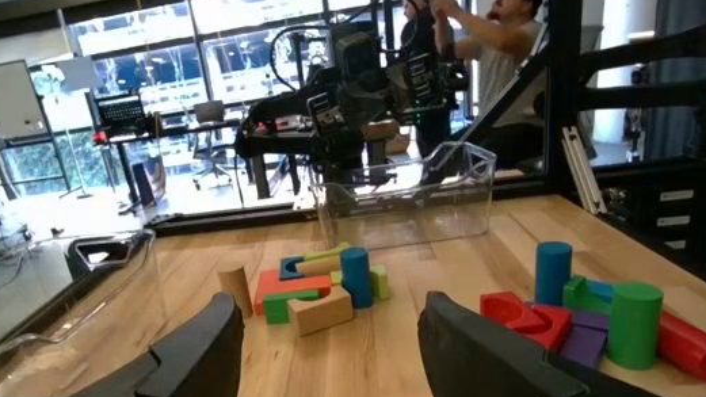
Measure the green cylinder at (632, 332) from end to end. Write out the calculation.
Real size ~ 5.9 cm
Opposite edges: (628, 367), (639, 282)
Apparent size = sqrt((639 - 628)**2 + (367 - 282)**2) = 86 px
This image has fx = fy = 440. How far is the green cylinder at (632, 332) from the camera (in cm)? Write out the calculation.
Depth = focal length * real size / apparent size = 440 * 5.9 / 86 = 30.2 cm
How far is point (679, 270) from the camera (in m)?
0.377
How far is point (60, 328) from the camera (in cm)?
52.2
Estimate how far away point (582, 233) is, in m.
0.472
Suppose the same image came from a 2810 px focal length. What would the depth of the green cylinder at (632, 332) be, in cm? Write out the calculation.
Depth = focal length * real size / apparent size = 2810 * 5.9 / 86 = 192.8 cm
